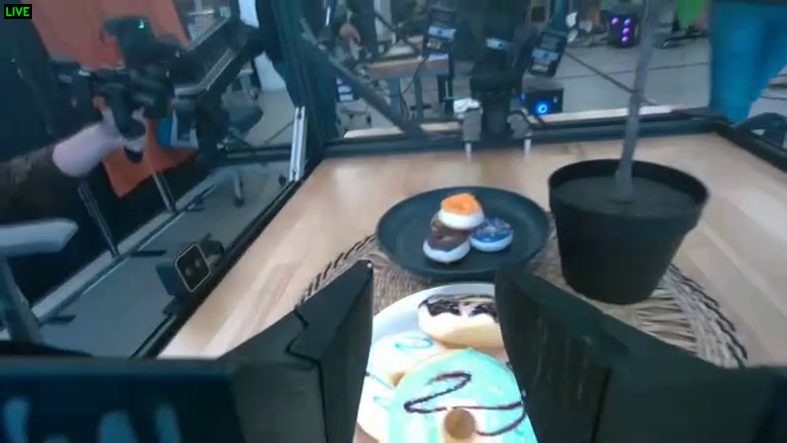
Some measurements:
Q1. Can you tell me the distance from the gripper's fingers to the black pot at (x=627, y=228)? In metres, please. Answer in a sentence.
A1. From the end effector fingertips to the black pot at (x=627, y=228) it is 0.260 m.

